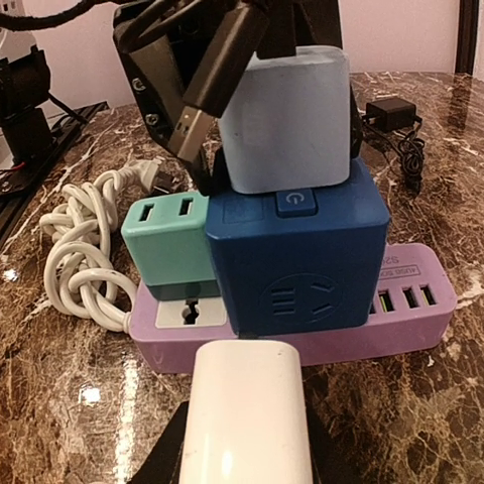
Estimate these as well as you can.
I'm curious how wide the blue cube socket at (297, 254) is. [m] 0.058
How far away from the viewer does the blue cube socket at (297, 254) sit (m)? 0.109
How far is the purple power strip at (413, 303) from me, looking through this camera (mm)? 147
